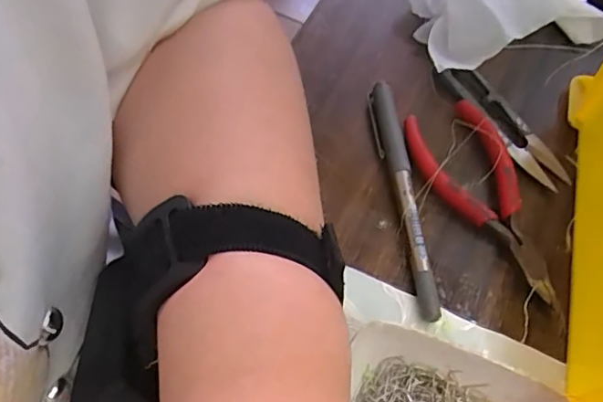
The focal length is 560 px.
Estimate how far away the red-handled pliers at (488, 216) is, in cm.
29.2
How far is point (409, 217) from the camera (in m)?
0.288
